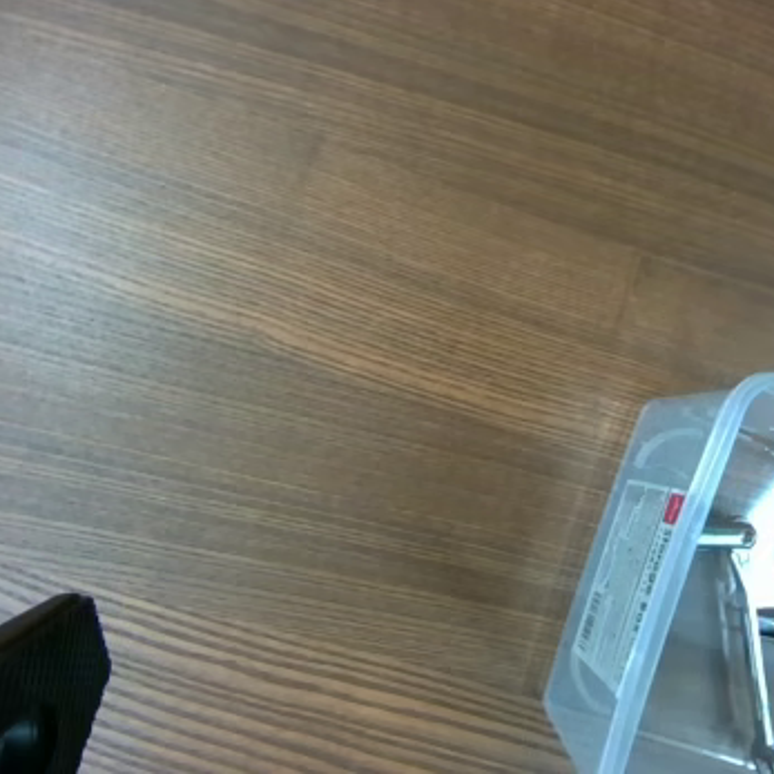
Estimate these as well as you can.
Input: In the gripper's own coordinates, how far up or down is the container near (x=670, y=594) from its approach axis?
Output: 10.8 cm down
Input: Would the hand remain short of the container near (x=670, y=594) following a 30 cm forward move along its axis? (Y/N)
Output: N
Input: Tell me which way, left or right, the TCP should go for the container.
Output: right
